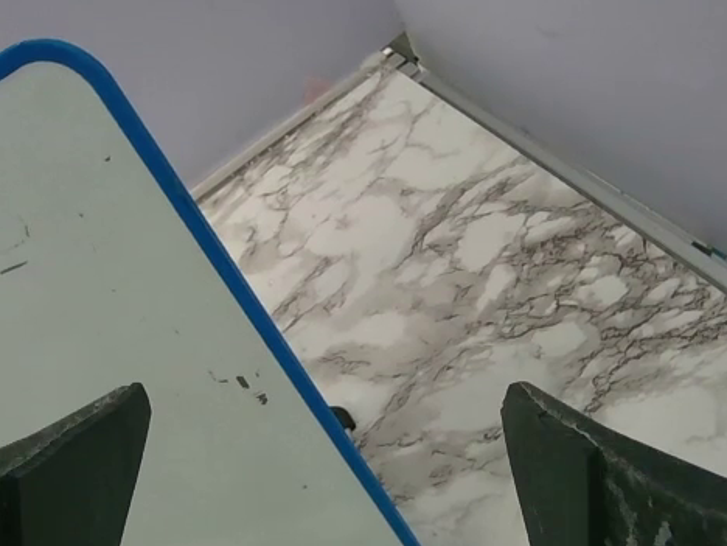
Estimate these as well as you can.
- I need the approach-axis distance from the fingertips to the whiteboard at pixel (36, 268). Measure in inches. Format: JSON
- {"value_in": 2.6}
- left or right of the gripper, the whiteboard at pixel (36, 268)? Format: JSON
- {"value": "left"}
